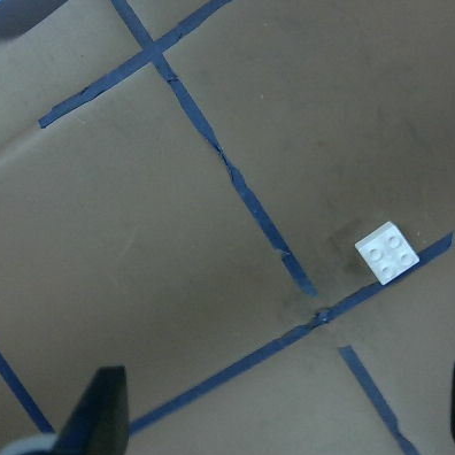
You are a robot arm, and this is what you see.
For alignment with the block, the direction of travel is right.
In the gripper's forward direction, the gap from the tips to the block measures 218 mm.
